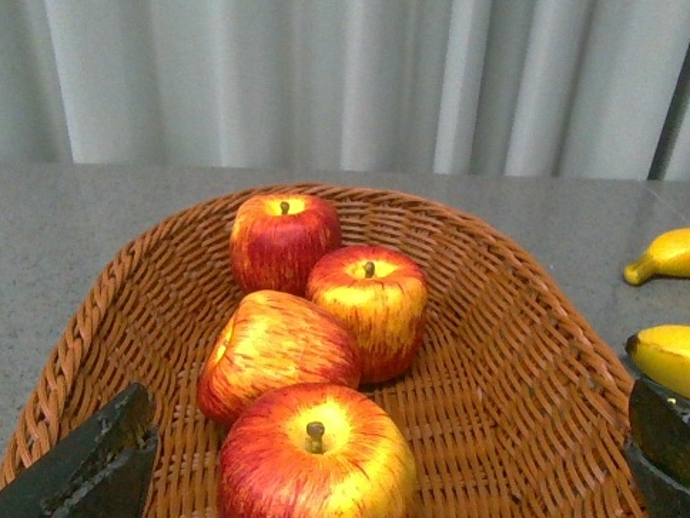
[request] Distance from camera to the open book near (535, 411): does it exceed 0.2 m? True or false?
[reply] I can't answer that: there isn't an open book in the photo.
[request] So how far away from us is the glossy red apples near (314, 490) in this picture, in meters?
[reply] That's 0.174 m.
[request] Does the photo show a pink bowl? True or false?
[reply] false
